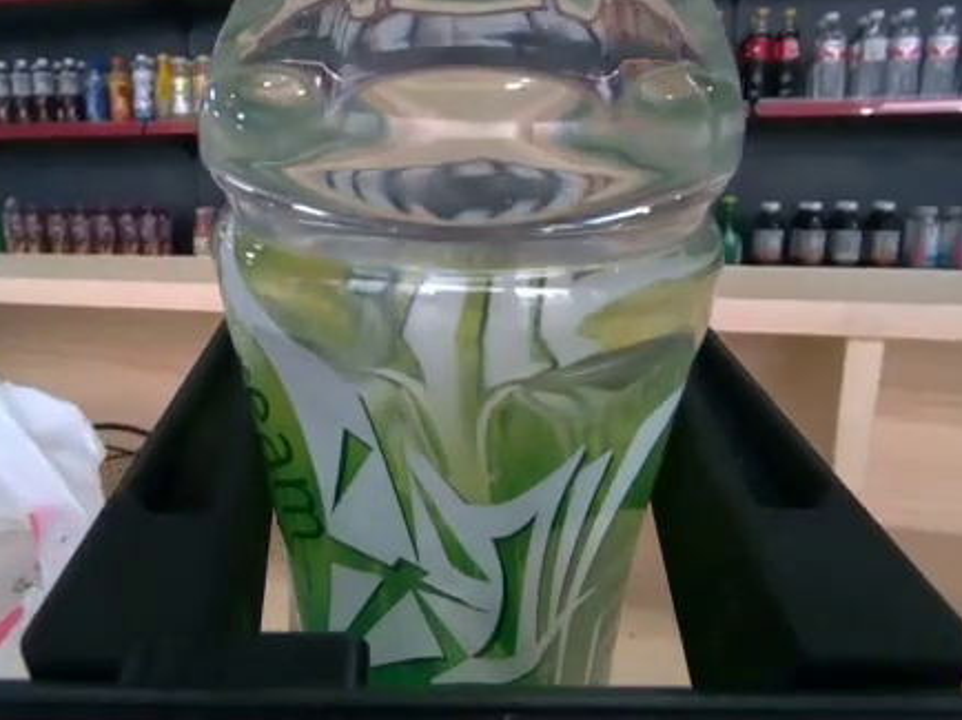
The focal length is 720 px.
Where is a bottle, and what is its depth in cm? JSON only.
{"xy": [945, 40], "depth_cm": 145.8}
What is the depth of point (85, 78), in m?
1.820
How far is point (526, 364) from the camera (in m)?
0.076
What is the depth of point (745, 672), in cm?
7.3
